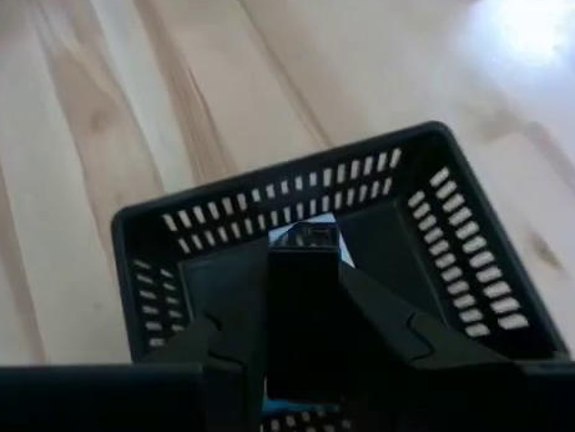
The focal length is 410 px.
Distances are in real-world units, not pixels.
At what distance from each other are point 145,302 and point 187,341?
0.375 ft

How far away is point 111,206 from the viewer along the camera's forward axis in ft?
0.753

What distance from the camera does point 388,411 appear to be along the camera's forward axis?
67 mm

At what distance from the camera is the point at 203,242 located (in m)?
0.207

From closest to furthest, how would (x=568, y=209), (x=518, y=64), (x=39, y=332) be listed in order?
(x=39, y=332)
(x=568, y=209)
(x=518, y=64)

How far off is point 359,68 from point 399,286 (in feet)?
0.468

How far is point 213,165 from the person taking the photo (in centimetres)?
23.9

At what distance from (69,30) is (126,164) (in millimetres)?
121

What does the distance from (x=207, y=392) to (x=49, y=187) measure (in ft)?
0.786

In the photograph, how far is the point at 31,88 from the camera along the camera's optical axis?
0.851ft

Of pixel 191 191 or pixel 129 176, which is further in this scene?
pixel 129 176

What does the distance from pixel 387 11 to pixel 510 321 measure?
0.707ft

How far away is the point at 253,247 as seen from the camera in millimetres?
219

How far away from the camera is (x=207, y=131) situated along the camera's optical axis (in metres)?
0.248

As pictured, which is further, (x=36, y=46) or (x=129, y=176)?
(x=36, y=46)

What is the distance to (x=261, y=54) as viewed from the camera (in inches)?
10.60

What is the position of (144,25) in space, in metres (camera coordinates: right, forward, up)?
(-0.101, 0.279, 0.133)

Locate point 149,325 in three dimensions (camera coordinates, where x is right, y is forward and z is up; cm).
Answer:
(-5.8, 16.6, -4.5)

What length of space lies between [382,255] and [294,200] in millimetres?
57

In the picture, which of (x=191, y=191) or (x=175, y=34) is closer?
(x=191, y=191)

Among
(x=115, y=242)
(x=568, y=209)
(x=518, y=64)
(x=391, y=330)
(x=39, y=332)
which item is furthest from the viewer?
(x=518, y=64)

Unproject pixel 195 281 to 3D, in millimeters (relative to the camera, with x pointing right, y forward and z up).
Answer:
(-49, 212, -34)

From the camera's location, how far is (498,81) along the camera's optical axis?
26.2 centimetres
